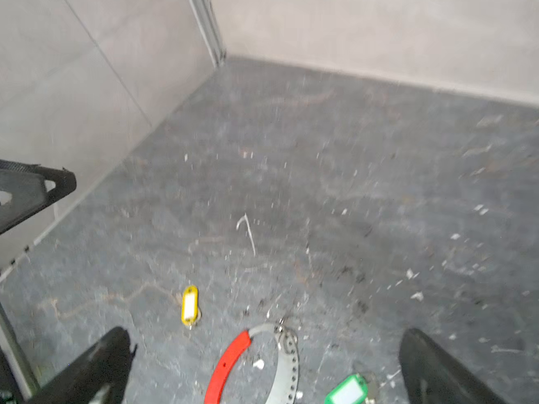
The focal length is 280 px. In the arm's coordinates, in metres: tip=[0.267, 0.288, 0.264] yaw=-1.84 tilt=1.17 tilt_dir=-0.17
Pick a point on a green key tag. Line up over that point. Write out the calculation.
Green key tag: at (348, 394)
Spot straight below the gripper: (320, 397)
Error right in the image ≈ 0.029 m
Error up in the image ≈ 0.002 m
Image right, in the arm's axes = (cos(yaw), sin(yaw)) = (cos(-1.84), sin(-1.84)) = (-0.266, -0.964)
Image up, in the arm's axes = (-sin(yaw), cos(yaw)) = (0.964, -0.266)
Move = error right · image right + error up · image up = 0.029 · (-0.266, -0.964) + 0.002 · (0.964, -0.266) = (-0.006, -0.028) m
Goal = tip + move = (0.267, 0.288) + (-0.006, -0.028) = (0.261, 0.260) m
Length of the move = √((-0.006)² + (-0.028)²) = 0.029 m
Lined up before the move (within 0.02 m)? 0.029 ≥ 0.02, so no
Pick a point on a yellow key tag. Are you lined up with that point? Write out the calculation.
Yellow key tag: at (192, 314)
Spot straight below the gripper: (320, 397)
Error right in the image ≈ -0.159 m
Error up in the image ≈ 0.089 m
Image right, in the arm's axes = (cos(yaw), sin(yaw)) = (cos(-1.84), sin(-1.84)) = (-0.266, -0.964)
Image up, in the arm's axes = (-sin(yaw), cos(yaw)) = (0.964, -0.266)
Move = error right · image right + error up · image up = -0.159 · (-0.266, -0.964) + 0.089 · (0.964, -0.266) = (0.128, 0.130) m
Goal = tip + move = (0.267, 0.288) + (0.128, 0.130) = (0.395, 0.418) m
Length of the move = √(0.128² + 0.130²) = 0.182 m
Lined up (within 0.02 m)? 0.182 ≥ 0.02, so no
